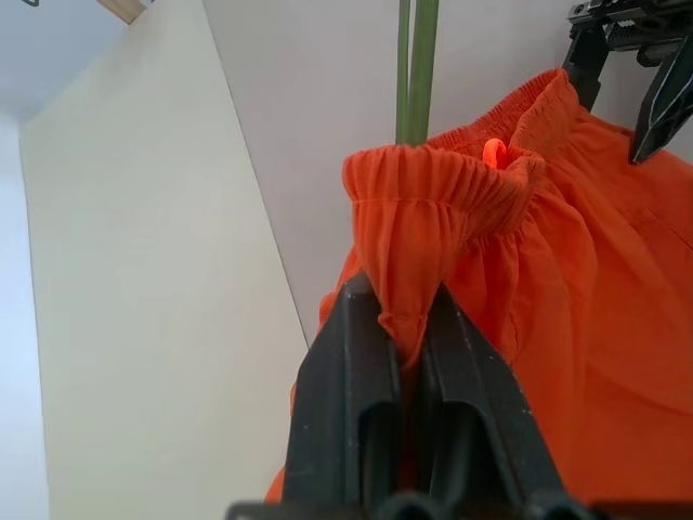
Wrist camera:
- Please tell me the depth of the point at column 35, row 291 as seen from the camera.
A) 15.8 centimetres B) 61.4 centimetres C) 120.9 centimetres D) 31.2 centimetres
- B)
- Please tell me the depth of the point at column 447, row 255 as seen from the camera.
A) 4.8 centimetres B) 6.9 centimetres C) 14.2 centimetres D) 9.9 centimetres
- B)
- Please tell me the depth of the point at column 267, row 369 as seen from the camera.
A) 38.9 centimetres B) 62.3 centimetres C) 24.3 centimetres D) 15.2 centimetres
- A)
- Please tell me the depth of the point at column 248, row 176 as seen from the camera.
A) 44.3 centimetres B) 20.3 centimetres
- A)
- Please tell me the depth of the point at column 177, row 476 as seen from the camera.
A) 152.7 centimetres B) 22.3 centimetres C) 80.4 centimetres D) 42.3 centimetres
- D)
